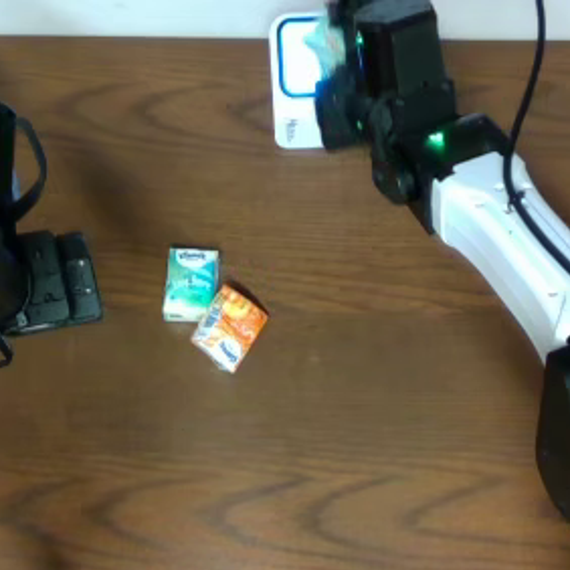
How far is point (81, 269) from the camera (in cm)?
66.2
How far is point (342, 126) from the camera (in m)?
0.815
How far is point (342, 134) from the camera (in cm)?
81.9
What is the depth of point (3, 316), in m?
0.605
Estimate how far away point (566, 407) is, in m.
0.522
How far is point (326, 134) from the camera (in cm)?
81.5
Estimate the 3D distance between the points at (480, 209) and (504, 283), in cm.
5.2
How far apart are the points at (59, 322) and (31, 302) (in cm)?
2.4
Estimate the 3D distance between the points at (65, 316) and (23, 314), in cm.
2.9
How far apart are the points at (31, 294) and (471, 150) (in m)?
0.322
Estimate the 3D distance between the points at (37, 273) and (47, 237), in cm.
2.6
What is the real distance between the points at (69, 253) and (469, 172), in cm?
28.9
